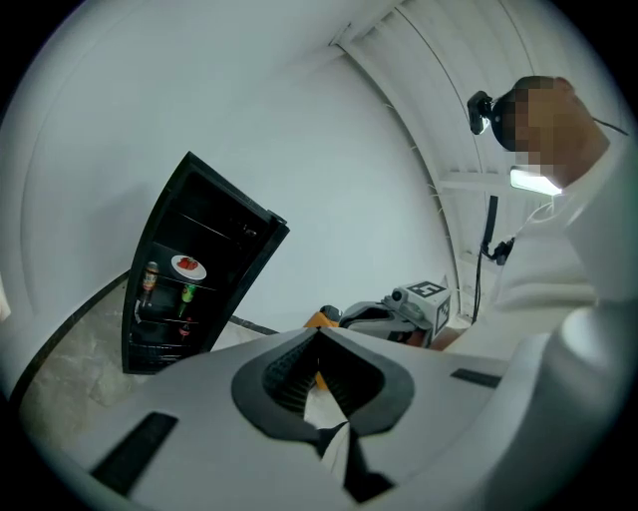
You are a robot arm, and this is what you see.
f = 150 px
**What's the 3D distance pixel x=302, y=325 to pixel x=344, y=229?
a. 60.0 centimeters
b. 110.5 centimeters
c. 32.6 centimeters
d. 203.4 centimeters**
b.

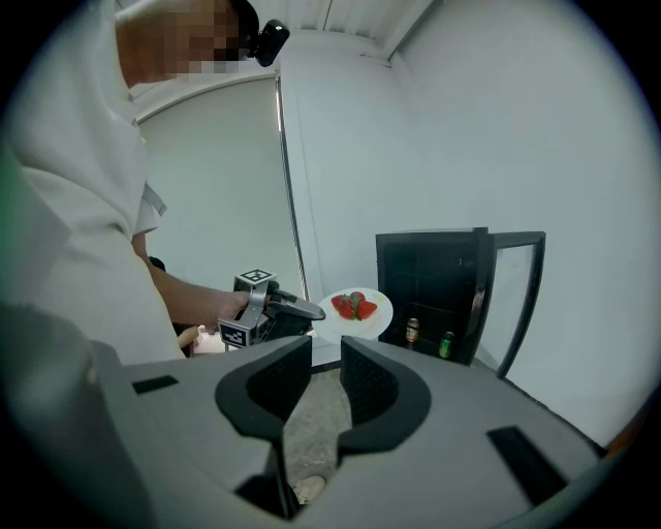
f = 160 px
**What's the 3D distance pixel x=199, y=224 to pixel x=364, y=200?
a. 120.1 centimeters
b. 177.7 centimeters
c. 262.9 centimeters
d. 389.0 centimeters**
a.

